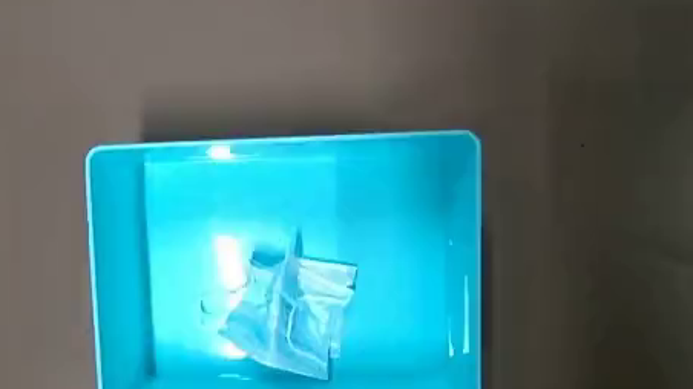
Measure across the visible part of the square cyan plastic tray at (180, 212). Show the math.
Real size ≈ 32.6 cm
Opposite edges: (91, 280), (479, 280)
Apparent size = 479 - 91 = 388 px
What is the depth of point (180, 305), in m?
0.60
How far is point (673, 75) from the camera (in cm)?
53.6
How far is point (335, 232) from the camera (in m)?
0.58
